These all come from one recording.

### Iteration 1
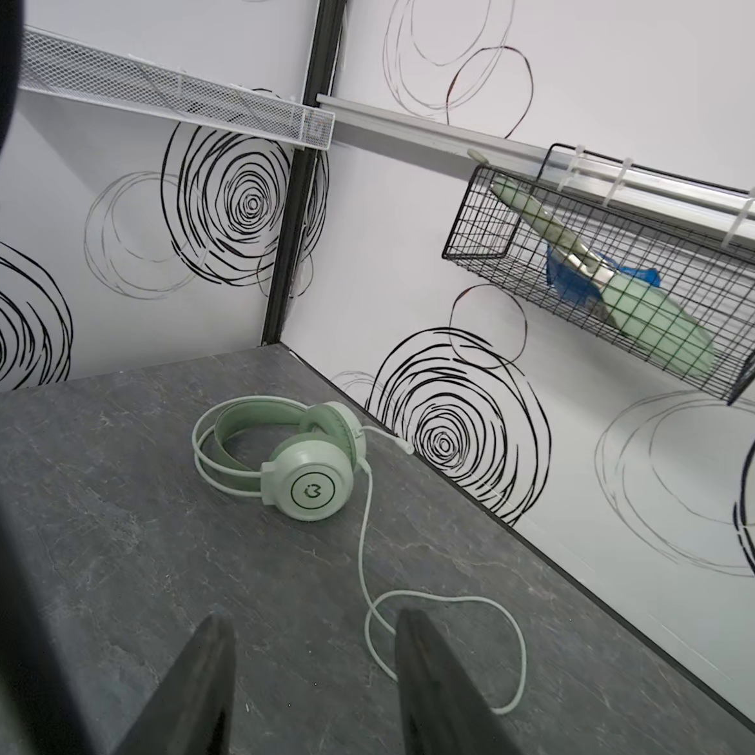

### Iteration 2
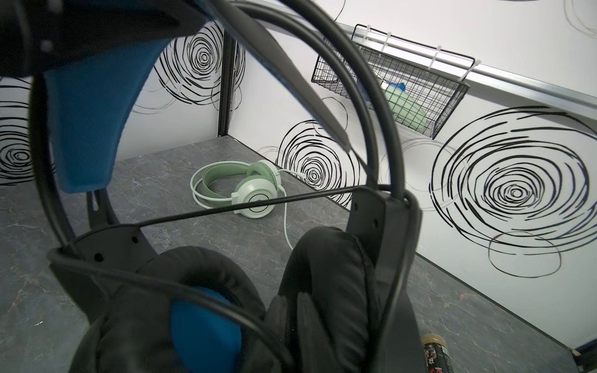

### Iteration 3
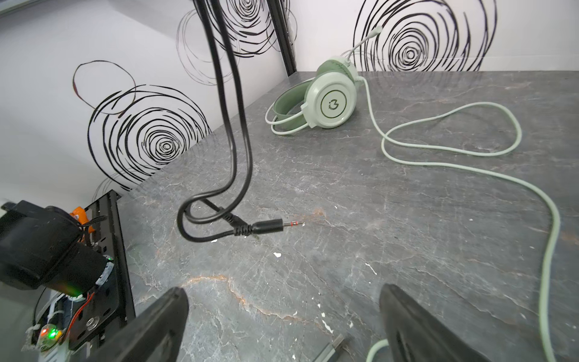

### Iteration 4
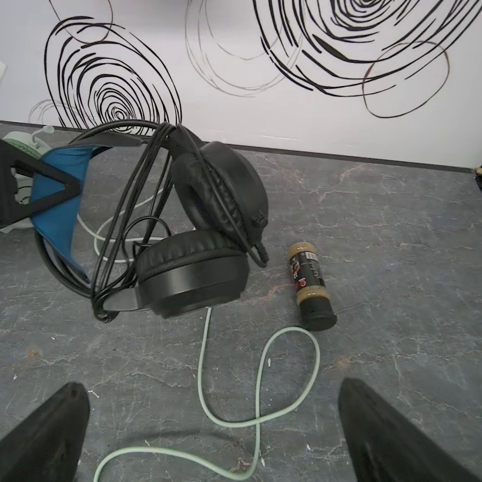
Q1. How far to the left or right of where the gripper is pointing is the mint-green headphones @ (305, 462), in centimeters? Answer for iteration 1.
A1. left 0.4 cm

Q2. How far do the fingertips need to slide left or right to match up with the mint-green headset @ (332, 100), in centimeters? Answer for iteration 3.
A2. right 10.1 cm

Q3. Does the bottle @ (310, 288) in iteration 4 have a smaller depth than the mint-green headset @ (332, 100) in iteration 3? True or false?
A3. true

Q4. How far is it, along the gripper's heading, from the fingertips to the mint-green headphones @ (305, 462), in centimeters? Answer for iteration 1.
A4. 32.8 cm

